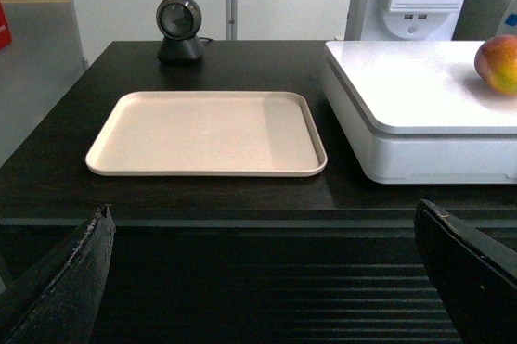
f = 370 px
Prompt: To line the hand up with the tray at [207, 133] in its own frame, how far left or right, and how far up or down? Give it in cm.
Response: 3.8 cm left; 20.6 cm down

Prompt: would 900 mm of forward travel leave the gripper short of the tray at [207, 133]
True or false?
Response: false

